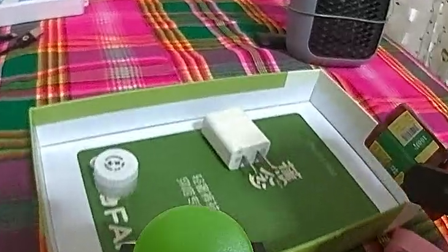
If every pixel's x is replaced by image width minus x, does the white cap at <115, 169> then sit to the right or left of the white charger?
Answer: Right.
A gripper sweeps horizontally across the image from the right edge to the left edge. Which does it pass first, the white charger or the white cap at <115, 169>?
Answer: The white charger.
